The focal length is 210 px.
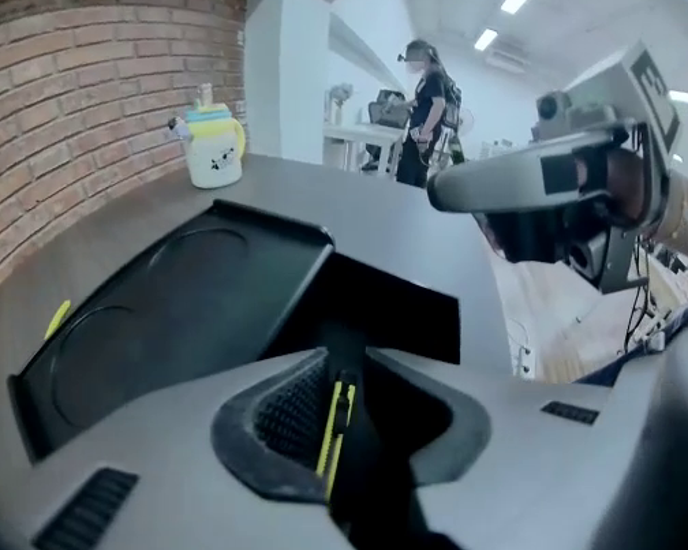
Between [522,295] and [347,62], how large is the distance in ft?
8.422

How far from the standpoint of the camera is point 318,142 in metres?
1.035

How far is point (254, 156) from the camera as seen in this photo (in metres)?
0.556

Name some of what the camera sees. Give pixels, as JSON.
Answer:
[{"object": "slim yellow-and-black utility knife", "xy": [332, 433]}]

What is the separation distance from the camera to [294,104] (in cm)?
71.5

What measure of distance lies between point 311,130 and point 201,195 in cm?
85.0

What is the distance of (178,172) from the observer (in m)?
0.429

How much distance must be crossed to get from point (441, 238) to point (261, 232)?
28.1 cm

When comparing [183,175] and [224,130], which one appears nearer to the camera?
[224,130]

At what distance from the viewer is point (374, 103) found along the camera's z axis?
1.823 metres

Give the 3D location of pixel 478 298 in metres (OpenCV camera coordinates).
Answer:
(0.168, 0.032, 0.233)

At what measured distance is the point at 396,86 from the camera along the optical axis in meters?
2.666

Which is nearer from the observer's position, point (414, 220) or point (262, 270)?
point (262, 270)

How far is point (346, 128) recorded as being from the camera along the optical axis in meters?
1.224

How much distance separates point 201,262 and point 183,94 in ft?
2.542

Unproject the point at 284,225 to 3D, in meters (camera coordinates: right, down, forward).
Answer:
(-0.052, -0.042, 0.171)

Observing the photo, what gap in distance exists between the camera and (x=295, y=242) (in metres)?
0.162

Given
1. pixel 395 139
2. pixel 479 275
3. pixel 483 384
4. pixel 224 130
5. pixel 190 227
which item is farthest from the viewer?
pixel 395 139
